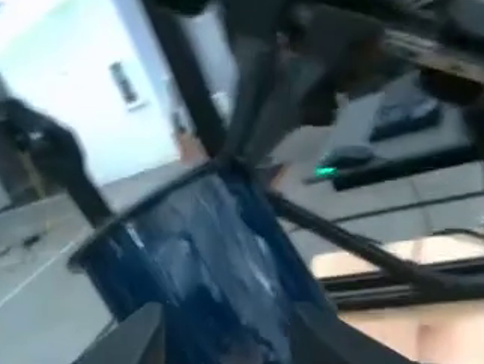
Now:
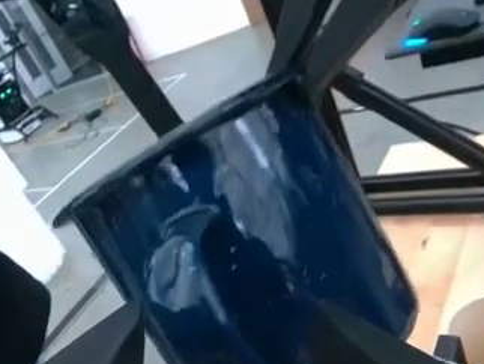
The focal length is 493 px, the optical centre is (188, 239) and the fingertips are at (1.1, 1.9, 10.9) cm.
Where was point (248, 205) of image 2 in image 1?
[213, 254]
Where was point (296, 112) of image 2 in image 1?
[240, 184]
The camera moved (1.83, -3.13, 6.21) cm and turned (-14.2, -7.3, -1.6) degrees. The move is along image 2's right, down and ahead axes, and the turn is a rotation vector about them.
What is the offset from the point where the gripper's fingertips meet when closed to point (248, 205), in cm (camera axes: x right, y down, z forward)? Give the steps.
Same point in image 1: (213, 254)
Lens distortion: small
Without the rotation = (213, 254) rotated by (14.2, 7.3, 1.6) degrees = (280, 131)
Shift in y = 131 - 205 = -74 px
Pixels from centre = 131 - 239 = -108 px
Depth = (focal length * move down - pixels from centre * move ahead) / shift = (493 * (-3.13) - (-108) * 6.21) / (-74) = (-1543.09 - (-670.68)) / (-74) = -872.41 / (-74) = 11.8 cm
Right of the camera = (x - centre x) * depth / focal length = (248 - 188) * 11.8 / 493 = 1.4 cm
Down from the camera = (y - centre y) * depth / focal length = (205 - 239) * 11.8 / 493 = -0.8 cm
Offset = (right, down, depth) - fingertips = (1.4, -0.8, 11.8) - (1.1, 1.9, 10.9) = (0.3, -2.7, 0.9) cm
Between the fingers? no
